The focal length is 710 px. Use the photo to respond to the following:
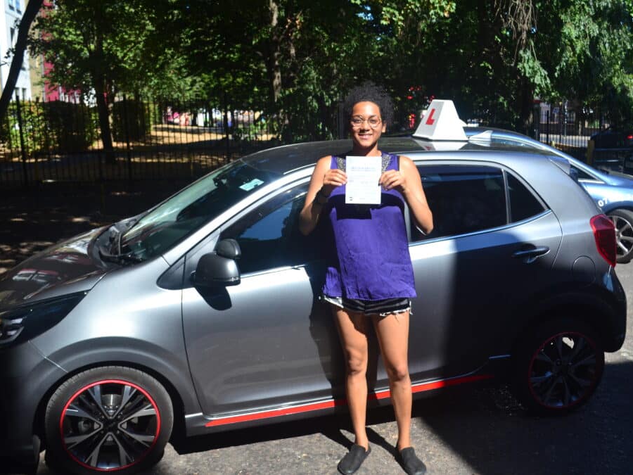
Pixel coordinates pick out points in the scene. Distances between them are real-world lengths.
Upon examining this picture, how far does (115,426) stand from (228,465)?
705mm

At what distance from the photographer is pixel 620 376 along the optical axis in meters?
5.28

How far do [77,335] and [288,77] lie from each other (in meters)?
14.9

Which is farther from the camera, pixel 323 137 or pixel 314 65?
pixel 314 65

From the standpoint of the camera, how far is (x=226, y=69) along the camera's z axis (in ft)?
60.0

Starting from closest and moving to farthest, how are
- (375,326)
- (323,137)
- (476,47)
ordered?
1. (375,326)
2. (323,137)
3. (476,47)

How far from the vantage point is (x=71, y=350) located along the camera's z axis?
3.59 m

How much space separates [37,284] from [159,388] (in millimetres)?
924

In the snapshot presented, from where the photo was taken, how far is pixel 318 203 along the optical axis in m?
3.57

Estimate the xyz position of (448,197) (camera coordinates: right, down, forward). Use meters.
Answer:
(0.80, -0.24, 4.28)

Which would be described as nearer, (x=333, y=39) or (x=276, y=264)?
(x=276, y=264)

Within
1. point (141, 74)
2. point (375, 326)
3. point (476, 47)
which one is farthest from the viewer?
point (141, 74)

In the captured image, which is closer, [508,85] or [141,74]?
[508,85]

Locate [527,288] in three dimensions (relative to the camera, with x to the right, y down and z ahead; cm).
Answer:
(127, 31, 426)

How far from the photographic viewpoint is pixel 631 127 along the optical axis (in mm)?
22321

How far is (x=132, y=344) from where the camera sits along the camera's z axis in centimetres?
366

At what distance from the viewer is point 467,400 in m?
4.92

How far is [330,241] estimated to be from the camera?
12.1 ft

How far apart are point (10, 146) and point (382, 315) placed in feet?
56.6

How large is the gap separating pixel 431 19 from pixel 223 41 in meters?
5.18

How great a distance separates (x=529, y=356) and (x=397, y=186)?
5.35 feet

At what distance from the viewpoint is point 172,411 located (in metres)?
3.86

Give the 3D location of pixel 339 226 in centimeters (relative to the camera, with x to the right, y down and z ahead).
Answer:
(12, -6, 359)
